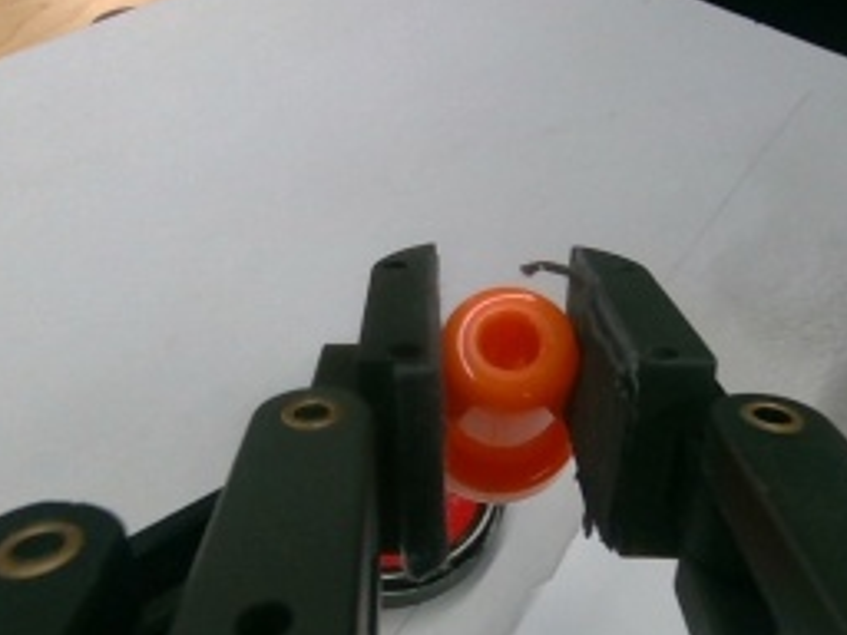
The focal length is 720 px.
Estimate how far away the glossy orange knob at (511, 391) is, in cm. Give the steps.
True span ≈ 3.1 cm
Edge pixels: (511, 289), (511, 501)
Span in pixels = 501 − 289 = 212 px
Distance = focal length × true span ÷ span in pixels = 720 × 3.1 ÷ 212 = 10.5 cm
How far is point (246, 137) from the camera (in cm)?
30.5
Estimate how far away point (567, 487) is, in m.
0.22
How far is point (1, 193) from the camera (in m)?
0.27
